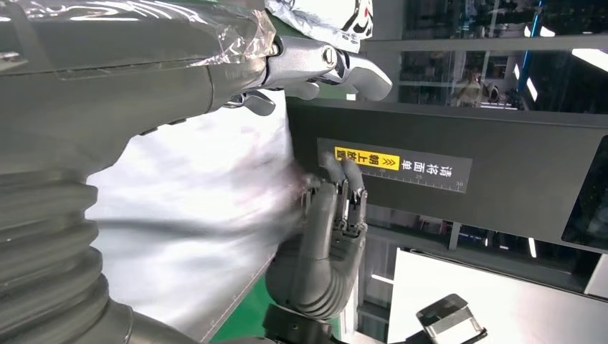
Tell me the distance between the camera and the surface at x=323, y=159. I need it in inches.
17.1 inches

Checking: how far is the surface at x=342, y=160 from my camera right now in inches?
16.5 inches

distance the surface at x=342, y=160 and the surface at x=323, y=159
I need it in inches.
1.1 inches

